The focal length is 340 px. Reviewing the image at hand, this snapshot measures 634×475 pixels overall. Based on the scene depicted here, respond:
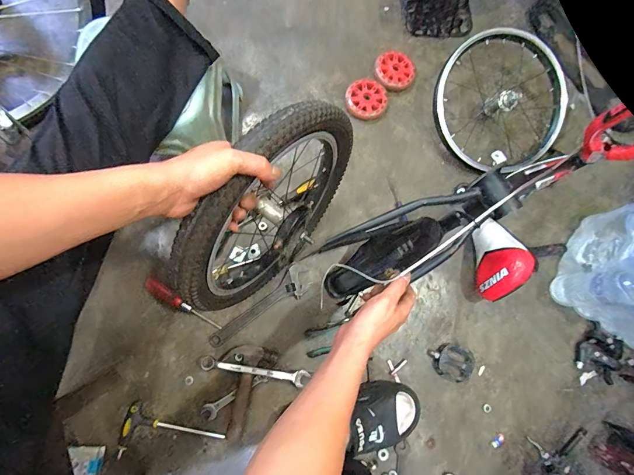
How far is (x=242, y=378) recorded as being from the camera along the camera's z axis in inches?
27.08

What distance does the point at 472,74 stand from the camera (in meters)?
0.84

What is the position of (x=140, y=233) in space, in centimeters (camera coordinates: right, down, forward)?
(-38.1, -0.8, 73.8)

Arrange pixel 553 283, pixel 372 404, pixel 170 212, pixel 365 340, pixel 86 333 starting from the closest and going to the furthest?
1. pixel 170 212
2. pixel 365 340
3. pixel 372 404
4. pixel 86 333
5. pixel 553 283

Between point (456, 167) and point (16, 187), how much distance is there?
803 mm

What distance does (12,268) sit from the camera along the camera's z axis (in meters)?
0.28

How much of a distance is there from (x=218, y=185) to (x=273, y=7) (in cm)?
74.8

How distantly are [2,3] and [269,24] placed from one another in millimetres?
528

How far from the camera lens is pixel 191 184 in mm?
352

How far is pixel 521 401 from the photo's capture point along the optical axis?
72.9cm

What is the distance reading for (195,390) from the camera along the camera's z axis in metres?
0.68

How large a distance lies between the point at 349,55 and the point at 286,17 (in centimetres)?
19.5

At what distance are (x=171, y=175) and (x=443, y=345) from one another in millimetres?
645

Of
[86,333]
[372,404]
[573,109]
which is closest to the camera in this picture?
[372,404]

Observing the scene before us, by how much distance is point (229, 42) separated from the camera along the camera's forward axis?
85.3 centimetres

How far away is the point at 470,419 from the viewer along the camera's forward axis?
71.2cm

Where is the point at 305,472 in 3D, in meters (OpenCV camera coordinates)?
(-0.011, 0.210, 0.305)

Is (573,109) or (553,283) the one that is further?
(573,109)

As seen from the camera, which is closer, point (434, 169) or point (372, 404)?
point (372, 404)

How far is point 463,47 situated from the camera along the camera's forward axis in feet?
2.46

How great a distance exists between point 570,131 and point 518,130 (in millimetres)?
152

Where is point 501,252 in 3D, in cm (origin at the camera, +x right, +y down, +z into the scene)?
(36.9, 3.1, 68.2)

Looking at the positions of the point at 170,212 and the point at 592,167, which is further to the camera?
the point at 592,167
